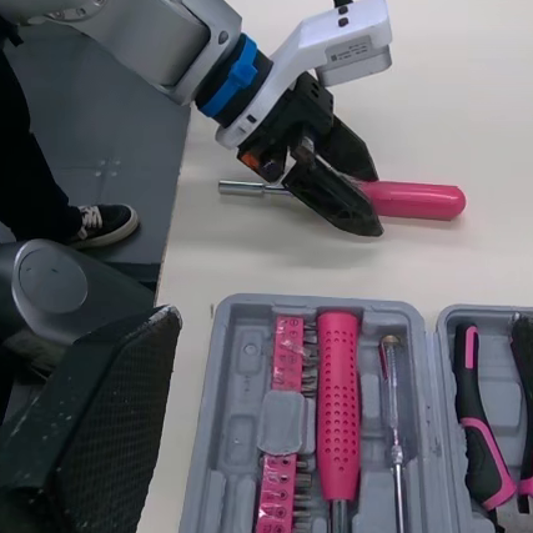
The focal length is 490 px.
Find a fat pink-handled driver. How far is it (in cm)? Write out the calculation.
Location: (338, 406)
Edges: (317, 449), (358, 449)
Size in pixels = 358 - 317 = 41 px
Actual size ≈ 2.0 cm
Distance = focal length * actual size / size in pixels = 490 * 2.0 / 41 = 23.9 cm
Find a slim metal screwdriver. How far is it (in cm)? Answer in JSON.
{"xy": [395, 412], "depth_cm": 25.4}
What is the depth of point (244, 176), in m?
0.363
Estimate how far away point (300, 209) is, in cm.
34.7
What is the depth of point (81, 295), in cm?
38.5
